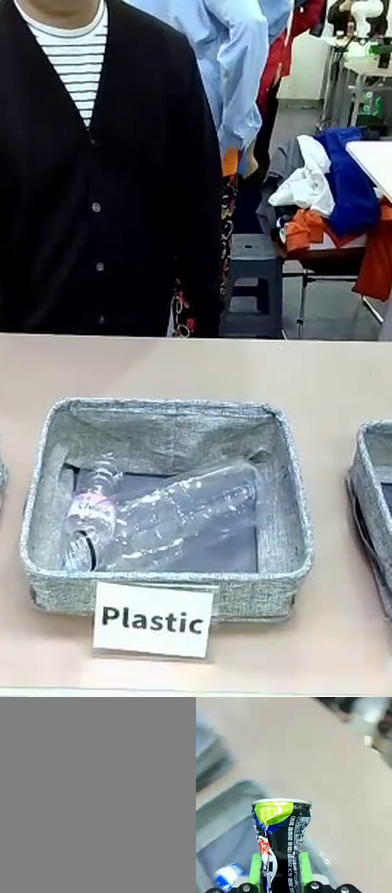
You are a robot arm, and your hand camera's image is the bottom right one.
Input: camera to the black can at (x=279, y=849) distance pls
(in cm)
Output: That's 13.1 centimeters.
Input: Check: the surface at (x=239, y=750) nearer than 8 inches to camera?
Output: No.
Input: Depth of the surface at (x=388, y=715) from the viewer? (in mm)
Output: Approximately 1176 millimeters.
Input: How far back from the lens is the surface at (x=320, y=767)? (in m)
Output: 0.460 meters, roughly.
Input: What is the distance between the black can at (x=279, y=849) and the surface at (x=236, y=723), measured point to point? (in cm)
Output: The distance is about 46.1 centimeters.
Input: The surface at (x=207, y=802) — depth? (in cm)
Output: 31.9 centimeters.
